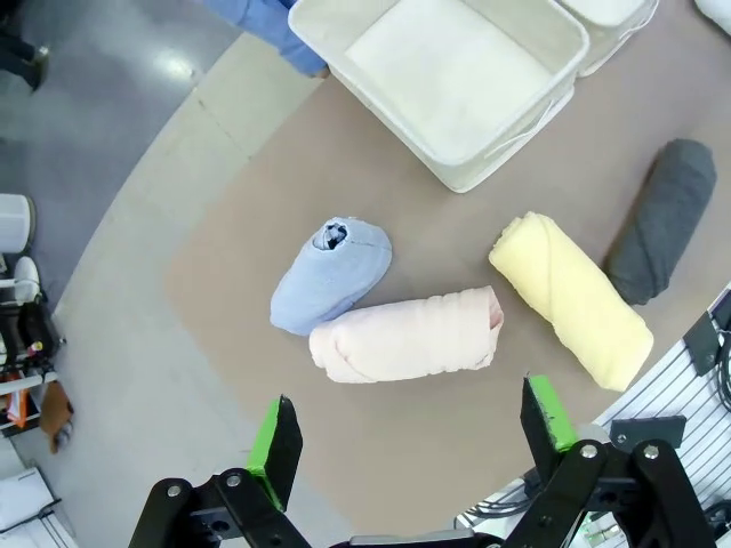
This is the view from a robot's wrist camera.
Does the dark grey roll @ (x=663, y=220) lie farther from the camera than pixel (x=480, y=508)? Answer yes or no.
No
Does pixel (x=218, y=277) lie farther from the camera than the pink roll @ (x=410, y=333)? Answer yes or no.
Yes
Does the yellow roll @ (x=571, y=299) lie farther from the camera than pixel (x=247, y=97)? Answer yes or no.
No
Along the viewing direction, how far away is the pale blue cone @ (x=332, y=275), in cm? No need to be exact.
41cm
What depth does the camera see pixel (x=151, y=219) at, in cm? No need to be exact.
174cm
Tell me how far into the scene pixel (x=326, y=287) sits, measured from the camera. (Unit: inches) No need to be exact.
17in
